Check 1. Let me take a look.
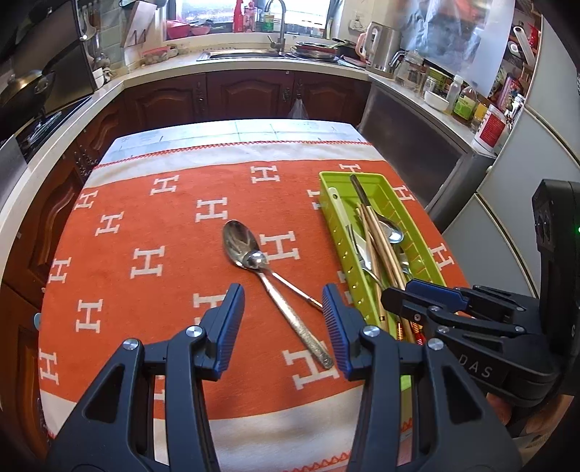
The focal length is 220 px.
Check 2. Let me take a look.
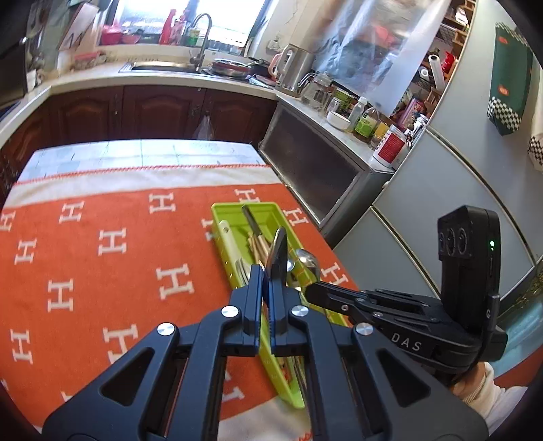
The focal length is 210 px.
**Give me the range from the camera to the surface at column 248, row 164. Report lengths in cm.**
From the lens, the surface at column 248, row 164 is about 51.9 cm away.

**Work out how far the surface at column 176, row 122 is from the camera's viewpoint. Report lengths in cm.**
Relative to the camera, the surface at column 176, row 122 sits at a depth of 80.9 cm.

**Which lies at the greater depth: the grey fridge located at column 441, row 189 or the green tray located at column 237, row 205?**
Between the grey fridge located at column 441, row 189 and the green tray located at column 237, row 205, the greater distance from the camera belongs to the grey fridge.

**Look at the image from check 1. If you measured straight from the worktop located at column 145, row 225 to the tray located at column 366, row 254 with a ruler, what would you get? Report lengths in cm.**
The real-world distance between the worktop located at column 145, row 225 and the tray located at column 366, row 254 is approximately 31.0 cm.

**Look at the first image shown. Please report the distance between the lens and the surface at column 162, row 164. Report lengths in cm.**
Relative to the camera, the surface at column 162, row 164 sits at a depth of 36.8 cm.

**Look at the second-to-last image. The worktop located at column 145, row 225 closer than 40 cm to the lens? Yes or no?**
yes

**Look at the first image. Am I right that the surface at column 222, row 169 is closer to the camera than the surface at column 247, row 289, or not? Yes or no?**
no

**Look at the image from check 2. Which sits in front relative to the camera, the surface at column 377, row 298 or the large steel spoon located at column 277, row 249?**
For the surface at column 377, row 298 versus the large steel spoon located at column 277, row 249, closer to the camera is the large steel spoon located at column 277, row 249.

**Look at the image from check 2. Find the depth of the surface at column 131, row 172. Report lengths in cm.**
In camera coordinates, the surface at column 131, row 172 has a depth of 35.1 cm.

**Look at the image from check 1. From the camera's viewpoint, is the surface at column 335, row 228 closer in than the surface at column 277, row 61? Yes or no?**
yes

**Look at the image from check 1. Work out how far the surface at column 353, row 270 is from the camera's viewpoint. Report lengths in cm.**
The surface at column 353, row 270 lies at roughly 23.9 cm from the camera.

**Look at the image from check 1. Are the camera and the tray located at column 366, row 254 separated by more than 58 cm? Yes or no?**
no

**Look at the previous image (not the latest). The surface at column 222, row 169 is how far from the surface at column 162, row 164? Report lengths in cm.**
The Euclidean distance from the surface at column 162, row 164 to the surface at column 222, row 169 measures 12.4 cm.

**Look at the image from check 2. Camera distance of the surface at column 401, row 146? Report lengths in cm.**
Measured from the camera, the surface at column 401, row 146 is 62.6 cm away.

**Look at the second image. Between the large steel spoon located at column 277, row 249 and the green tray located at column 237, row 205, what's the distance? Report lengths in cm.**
The large steel spoon located at column 277, row 249 and the green tray located at column 237, row 205 sit about 21.9 cm from each other.

